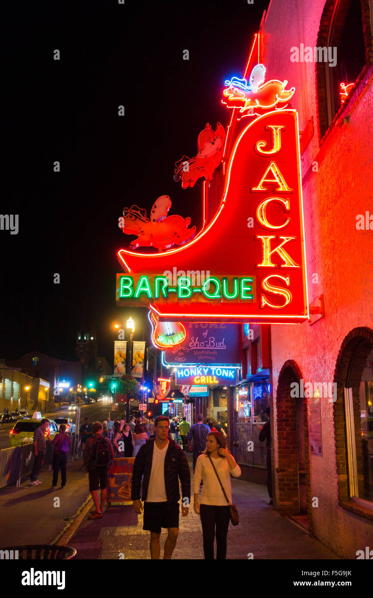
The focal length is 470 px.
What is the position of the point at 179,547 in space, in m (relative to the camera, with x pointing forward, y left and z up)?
(7.15, 0.10, -3.79)

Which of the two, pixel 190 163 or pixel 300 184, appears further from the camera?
pixel 190 163

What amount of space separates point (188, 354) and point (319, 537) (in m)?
7.78

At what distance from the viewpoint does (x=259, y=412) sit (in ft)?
46.0

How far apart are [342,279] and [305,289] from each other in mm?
1199

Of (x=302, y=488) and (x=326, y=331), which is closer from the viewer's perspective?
(x=326, y=331)

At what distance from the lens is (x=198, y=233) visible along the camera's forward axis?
8.51m

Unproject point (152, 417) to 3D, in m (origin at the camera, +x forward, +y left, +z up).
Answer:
(49.66, 3.62, -12.59)

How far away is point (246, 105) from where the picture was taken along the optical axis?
358 inches

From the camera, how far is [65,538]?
785 cm

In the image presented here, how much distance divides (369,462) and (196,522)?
424 centimetres

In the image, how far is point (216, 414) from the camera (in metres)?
21.6

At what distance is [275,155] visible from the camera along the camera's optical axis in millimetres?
8539

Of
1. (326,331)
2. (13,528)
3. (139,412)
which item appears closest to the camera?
(326,331)

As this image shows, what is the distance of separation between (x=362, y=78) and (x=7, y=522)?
31.1ft

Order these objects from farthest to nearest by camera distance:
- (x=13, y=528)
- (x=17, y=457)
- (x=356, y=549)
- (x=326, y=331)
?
(x=17, y=457)
(x=13, y=528)
(x=326, y=331)
(x=356, y=549)

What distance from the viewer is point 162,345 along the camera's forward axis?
12.9 meters

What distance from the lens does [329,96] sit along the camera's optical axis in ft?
25.7

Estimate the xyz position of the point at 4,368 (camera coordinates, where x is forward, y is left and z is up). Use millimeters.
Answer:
(54250, 21010, -8081)

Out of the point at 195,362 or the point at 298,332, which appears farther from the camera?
the point at 195,362

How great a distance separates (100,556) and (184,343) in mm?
8242

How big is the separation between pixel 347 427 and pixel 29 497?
874 centimetres
